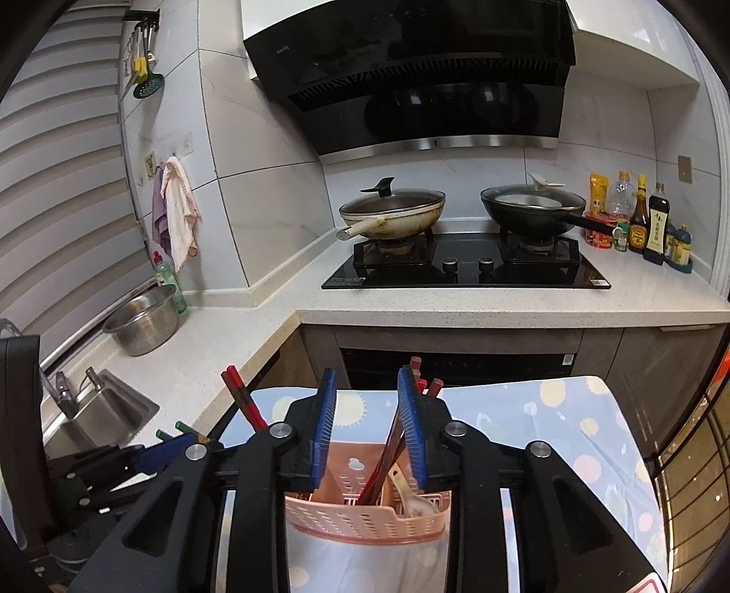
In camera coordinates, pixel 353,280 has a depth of 73.8 centimeters.
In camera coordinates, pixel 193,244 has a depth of 66.6 centimeters.
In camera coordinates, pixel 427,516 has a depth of 18.9 centimeters.
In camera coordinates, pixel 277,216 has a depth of 80.7 centimeters.
